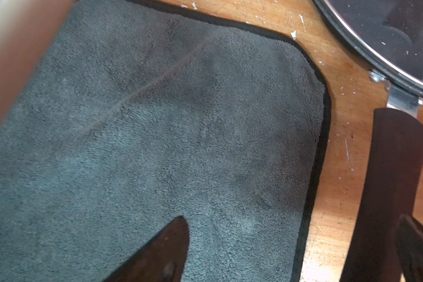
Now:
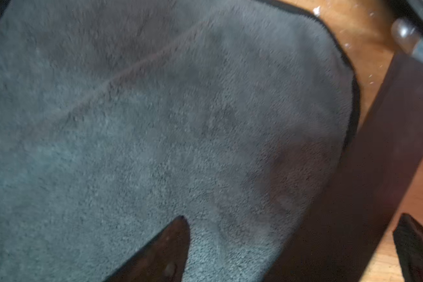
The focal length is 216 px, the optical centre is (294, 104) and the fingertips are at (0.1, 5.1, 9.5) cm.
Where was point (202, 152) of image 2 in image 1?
[198, 158]
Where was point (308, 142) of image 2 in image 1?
[286, 147]
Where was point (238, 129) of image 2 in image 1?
[227, 138]
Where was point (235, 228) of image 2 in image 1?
[225, 220]
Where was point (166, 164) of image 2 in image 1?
[168, 169]
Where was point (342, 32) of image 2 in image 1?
[316, 52]
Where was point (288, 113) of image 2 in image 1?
[270, 123]
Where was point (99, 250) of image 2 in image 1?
[114, 240]
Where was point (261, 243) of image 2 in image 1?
[248, 234]
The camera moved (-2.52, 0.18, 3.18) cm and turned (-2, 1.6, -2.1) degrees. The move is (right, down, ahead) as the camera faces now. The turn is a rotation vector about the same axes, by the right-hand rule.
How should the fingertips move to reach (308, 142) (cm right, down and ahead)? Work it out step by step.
Match in image 1: (286, 147)
Lens distortion: small
With the camera's turn undone = (286, 147) rotated by (2, -1.6, 2.1) degrees = (279, 139)
Parallax in x = 279 - 308 = -29 px
Pixels from centre = 279 - 294 = -15 px
Depth = (focal length * move right - pixels from centre * move ahead) / parallax = (216 * (-2.52) - (-15) * 3.18) / (-29) = (-544.32 - (-47.7)) / (-29) = -496.62 / (-29) = 17.1 cm
Right of the camera = (x - centre x) * depth / focal length = (308 - 294) * 17.1 / 216 = 1.1 cm
Down from the camera = (y - centre y) * depth / focal length = (142 - 104) * 17.1 / 216 = 3.0 cm
From the fingertips = (right, down, depth) - fingertips = (1.1, 3.0, 17.1) - (0.1, 5.1, 9.5) = (1.0, -2.1, 7.6) cm
If I closed now, would that point be between the fingertips? no
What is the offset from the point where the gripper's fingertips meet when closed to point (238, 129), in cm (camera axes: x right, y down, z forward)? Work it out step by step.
Match in image 1: (227, 138)
Lens distortion: small
With the camera's turn undone = (227, 138) rotated by (2, -1.6, 2.1) degrees = (220, 128)
Parallax in x = 220 - 238 = -18 px
Pixels from centre = 220 - 294 = -74 px
Depth = (focal length * move right - pixels from centre * move ahead) / parallax = (216 * (-2.52) - (-74) * 3.18) / (-18) = (-544.32 - (-235.32)) / (-18) = -309 / (-18) = 17.2 cm
Right of the camera = (x - centre x) * depth / focal length = (238 - 294) * 17.2 / 216 = -4.5 cm
Down from the camera = (y - centre y) * depth / focal length = (129 - 104) * 17.2 / 216 = 2.0 cm
From the fingertips = (right, down, depth) - fingertips = (-4.5, 2.0, 17.2) - (0.1, 5.1, 9.5) = (-4.6, -3.1, 7.7) cm
If I closed now, would that point be between the fingertips? no
